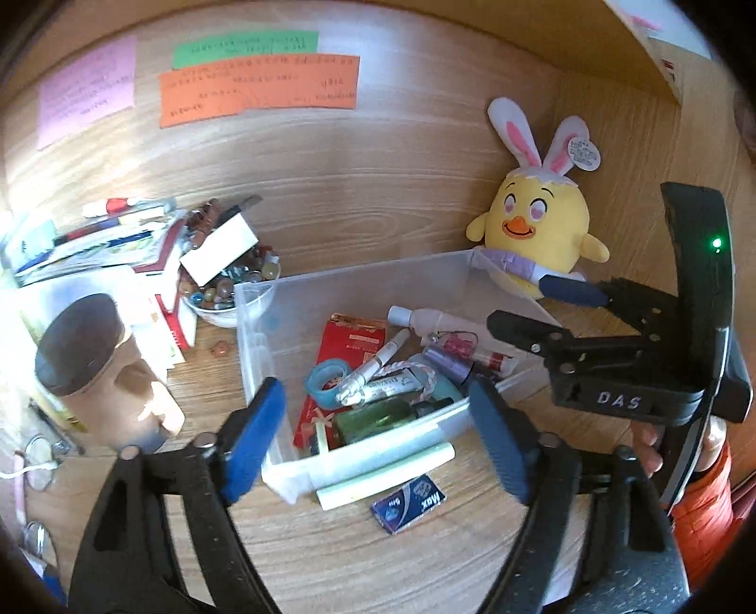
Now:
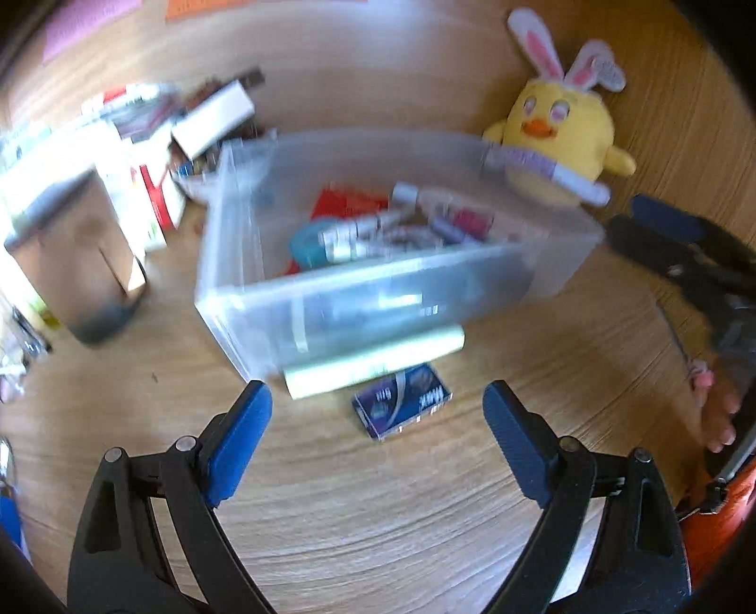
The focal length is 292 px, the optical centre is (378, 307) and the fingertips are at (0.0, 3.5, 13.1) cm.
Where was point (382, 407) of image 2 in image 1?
[393, 511]
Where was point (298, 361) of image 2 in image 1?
[327, 484]
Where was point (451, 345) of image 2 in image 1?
[444, 458]
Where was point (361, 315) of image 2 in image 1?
[374, 450]
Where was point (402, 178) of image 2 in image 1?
[396, 302]
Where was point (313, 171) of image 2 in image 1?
[317, 303]
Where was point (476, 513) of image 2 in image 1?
[470, 576]
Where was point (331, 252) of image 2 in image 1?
[345, 399]
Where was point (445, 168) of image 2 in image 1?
[434, 284]
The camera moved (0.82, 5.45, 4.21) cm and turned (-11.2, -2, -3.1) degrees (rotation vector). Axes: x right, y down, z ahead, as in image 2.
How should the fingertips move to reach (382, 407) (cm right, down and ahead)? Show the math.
Match in image 1: (393, 511)
Lens distortion: too large to triangulate
Estimated depth ≈ 14.6 cm
Right of the camera ≈ 0.2 cm
Down from the camera ≈ 5.3 cm
Offset = (right, down, depth) - fingertips = (0.2, 5.3, 14.6) - (0.0, 3.5, 13.1) = (0.2, 1.8, 1.5) cm
Between the fingers? no
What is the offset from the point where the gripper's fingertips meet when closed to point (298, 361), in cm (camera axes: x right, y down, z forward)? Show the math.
Match in image 1: (327, 484)
Lens distortion: too large to triangulate
Estimated depth ≈ 15.0 cm
Right of the camera ≈ -4.3 cm
Down from the camera ≈ 2.9 cm
Offset = (right, down, depth) - fingertips = (-4.3, 2.9, 15.0) - (0.0, 3.5, 13.1) = (-4.3, -0.6, 1.9) cm
Between the fingers? no
